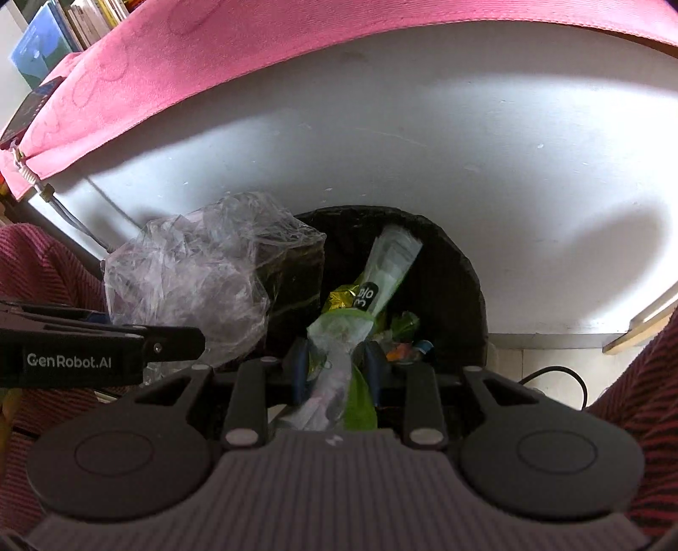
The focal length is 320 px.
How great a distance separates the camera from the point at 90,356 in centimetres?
9.0

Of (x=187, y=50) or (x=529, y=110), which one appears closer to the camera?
(x=187, y=50)

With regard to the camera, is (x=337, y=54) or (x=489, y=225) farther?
(x=489, y=225)

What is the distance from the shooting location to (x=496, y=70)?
148mm

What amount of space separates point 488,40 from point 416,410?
0.20 m

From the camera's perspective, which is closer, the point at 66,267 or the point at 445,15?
the point at 445,15

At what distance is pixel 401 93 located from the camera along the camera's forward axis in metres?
0.18

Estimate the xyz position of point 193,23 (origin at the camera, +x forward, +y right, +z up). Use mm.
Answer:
(119, -79, 136)

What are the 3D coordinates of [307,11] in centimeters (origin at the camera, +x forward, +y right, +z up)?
(10.9, -1.4, 12.1)

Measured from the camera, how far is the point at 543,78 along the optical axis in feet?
0.45

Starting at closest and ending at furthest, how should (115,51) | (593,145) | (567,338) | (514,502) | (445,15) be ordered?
(514,502), (445,15), (115,51), (593,145), (567,338)

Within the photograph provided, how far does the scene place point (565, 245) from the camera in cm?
25.1

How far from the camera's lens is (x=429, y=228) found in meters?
0.27

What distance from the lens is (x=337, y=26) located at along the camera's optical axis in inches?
4.46

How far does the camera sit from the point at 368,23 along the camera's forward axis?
10.9 centimetres

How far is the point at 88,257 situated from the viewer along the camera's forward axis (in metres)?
0.57

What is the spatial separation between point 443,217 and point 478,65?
0.15m

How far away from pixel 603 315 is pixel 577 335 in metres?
0.06

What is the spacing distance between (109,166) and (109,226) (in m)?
0.20

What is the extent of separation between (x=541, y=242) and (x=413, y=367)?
25.2 centimetres

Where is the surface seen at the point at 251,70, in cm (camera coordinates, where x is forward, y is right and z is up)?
(14.3, -4.7, 11.0)

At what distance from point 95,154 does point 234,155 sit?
22.5cm

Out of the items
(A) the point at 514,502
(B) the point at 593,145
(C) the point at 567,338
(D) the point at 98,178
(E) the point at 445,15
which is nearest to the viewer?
(A) the point at 514,502
